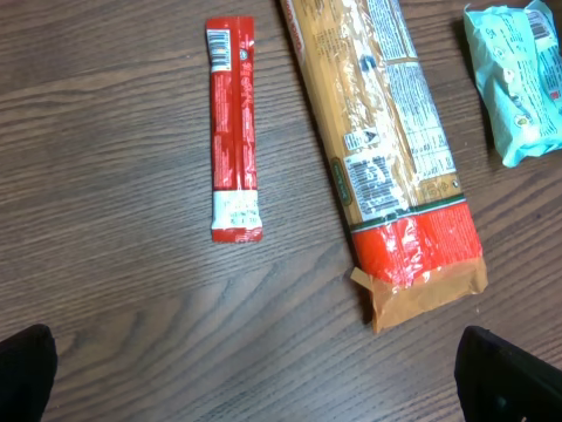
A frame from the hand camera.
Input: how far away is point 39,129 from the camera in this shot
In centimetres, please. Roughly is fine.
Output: about 23cm
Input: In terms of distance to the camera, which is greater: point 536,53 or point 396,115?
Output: point 536,53
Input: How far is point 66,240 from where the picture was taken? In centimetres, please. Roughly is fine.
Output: about 23cm
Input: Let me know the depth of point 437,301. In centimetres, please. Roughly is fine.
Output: about 27cm
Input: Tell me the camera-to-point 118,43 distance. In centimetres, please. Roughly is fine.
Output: about 25cm
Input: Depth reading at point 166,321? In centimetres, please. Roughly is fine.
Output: about 24cm
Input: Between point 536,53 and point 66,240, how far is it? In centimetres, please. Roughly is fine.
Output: about 36cm
